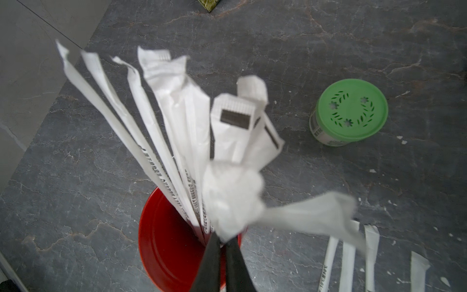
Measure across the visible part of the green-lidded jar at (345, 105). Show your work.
Real span: about 6.8 cm
Opposite edges: (337, 81), (357, 141)
Span in pixels = sqrt((357 - 337)^2 + (141 - 81)^2) = 63 px
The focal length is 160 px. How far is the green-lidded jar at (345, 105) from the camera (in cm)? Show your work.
Distance = focal length * real span / span in pixels = 160 * 6.8 / 63 = 17.3 cm
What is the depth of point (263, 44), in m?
0.281
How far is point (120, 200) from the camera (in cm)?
29.0
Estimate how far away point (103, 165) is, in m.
0.313
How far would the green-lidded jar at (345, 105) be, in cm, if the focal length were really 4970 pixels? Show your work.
Distance = focal length * real span / span in pixels = 4970 * 6.8 / 63 = 536.4 cm
